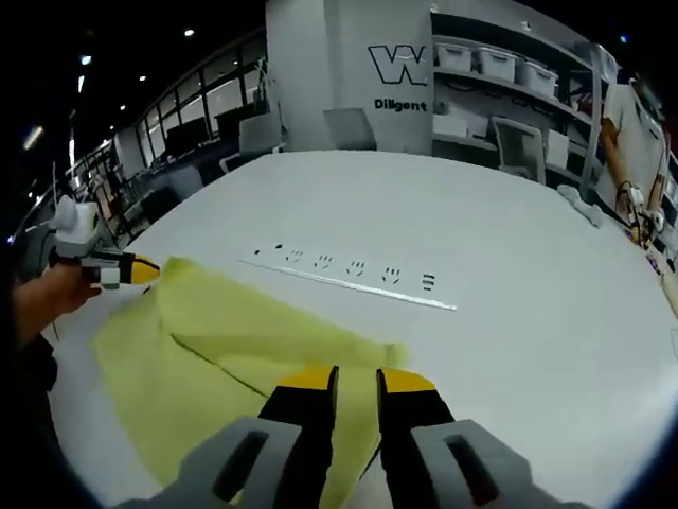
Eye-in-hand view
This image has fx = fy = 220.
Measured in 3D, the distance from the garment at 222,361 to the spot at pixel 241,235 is 22.5 cm.
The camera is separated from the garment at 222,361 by 16.5 cm.
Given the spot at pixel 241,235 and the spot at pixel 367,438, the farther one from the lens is the spot at pixel 241,235.
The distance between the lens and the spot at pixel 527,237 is 29.8 cm.
